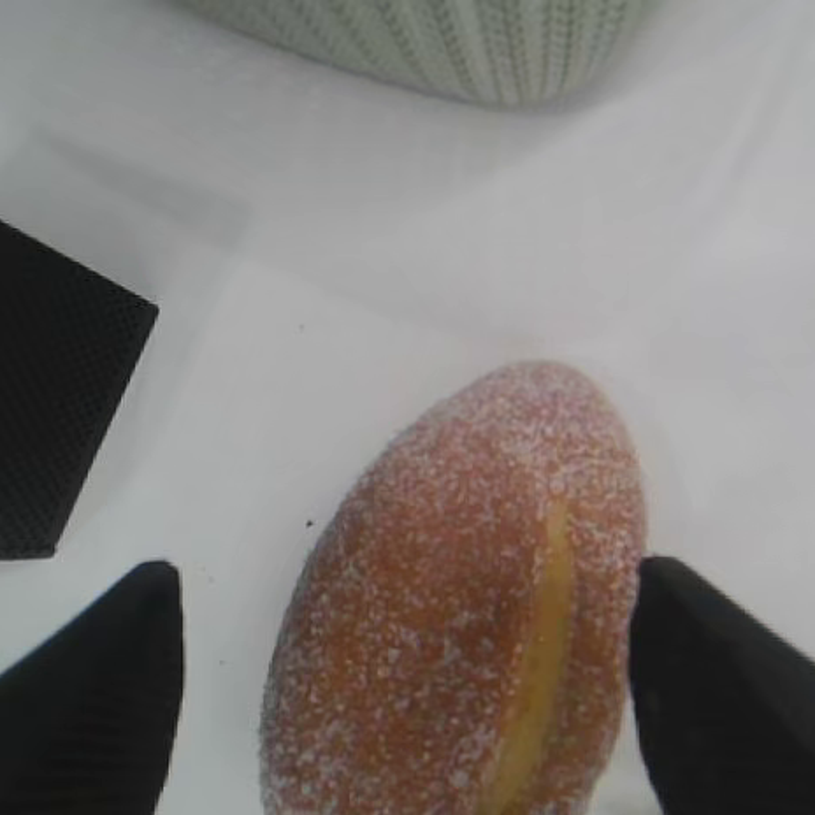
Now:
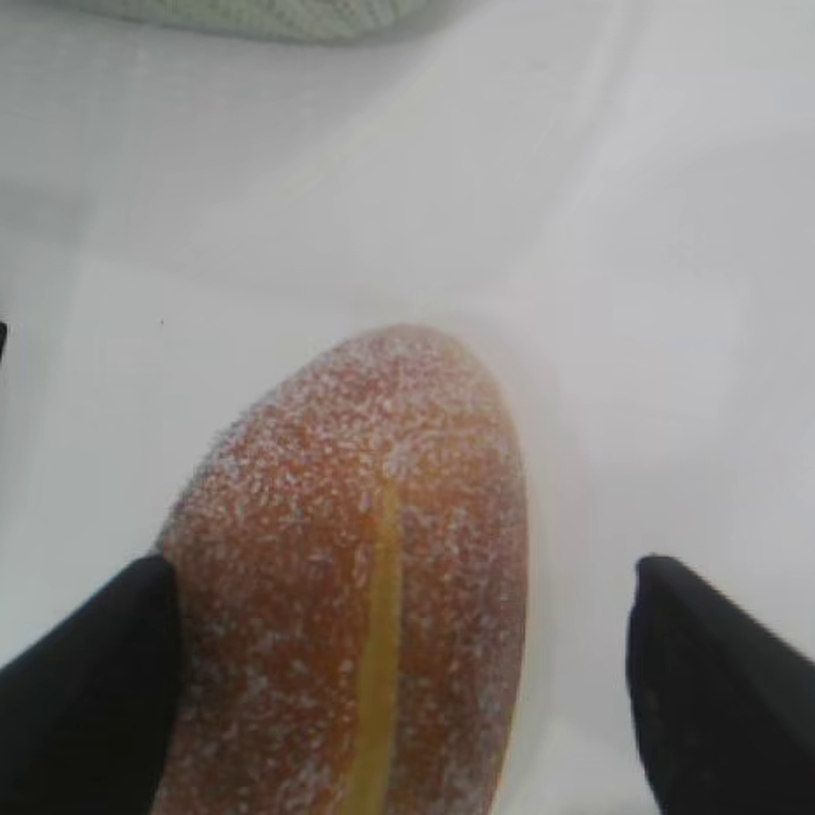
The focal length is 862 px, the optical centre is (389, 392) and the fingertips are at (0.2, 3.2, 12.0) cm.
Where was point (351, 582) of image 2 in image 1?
[530, 578]
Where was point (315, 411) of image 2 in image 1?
[496, 428]
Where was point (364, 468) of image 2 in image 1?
[539, 482]
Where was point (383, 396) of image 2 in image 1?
[545, 422]
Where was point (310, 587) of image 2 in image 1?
[501, 578]
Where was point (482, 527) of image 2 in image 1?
[635, 548]
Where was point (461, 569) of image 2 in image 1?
[623, 581]
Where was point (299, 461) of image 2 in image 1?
[489, 468]
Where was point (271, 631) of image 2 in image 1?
[466, 610]
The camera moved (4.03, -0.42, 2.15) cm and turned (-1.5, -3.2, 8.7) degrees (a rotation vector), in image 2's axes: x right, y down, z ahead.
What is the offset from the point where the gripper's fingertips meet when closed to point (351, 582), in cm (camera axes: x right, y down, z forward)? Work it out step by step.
Match in image 1: (530, 578)
Lens distortion: small
Corrected for the turn = (530, 578) rotated by (1.5, 3.2, -8.7) degrees = (604, 529)
Parallax in x = 604 - 351 = 253 px
Pixels from centre = 604 - 389 = 215 px
Depth = (focal length * move right - pixels from centre * move ahead) / parallax = (862 * 4.03 - 215 * 2.15) / 253 = (3473.86 - 462.25) / 253 = 3011.61 / 253 = 11.9 cm
Right of the camera = (x - centre x) * depth / focal length = (351 - 389) * 11.9 / 862 = -0.5 cm
Down from the camera = (y - centre y) * depth / focal length = (582 - 392) * 11.9 / 862 = 2.6 cm
Offset = (right, down, depth) - fingertips = (-0.5, 2.6, 11.9) - (0.2, 3.2, 12.0) = (-0.7, -0.6, -0.1) cm
Between the fingers? yes
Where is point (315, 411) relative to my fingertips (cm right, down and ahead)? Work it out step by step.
Match in image 1: (496, 428)
Lens distortion: small
Corrected for the turn = (496, 428) rotated by (1.5, 3.2, -8.7) degrees = (548, 385)
Parallax in x = 548 - 315 = 233 px
Pixels from centre = 548 - 389 = 159 px
Depth = (focal length * move right - pixels from centre * move ahead) / parallax = (862 * 4.03 - 159 * 2.15) / 233 = (3473.86 - 341.85) / 233 = 3132.01 / 233 = 13.4 cm
Right of the camera = (x - centre x) * depth / focal length = (315 - 389) * 13.4 / 862 = -1.2 cm
Down from the camera = (y - centre y) * depth / focal length = (411 - 392) * 13.4 / 862 = 0.3 cm
Offset = (right, down, depth) - fingertips = (-1.2, 0.3, 13.4) - (0.2, 3.2, 12.0) = (-1.4, -2.9, 1.4) cm
Between the fingers? no
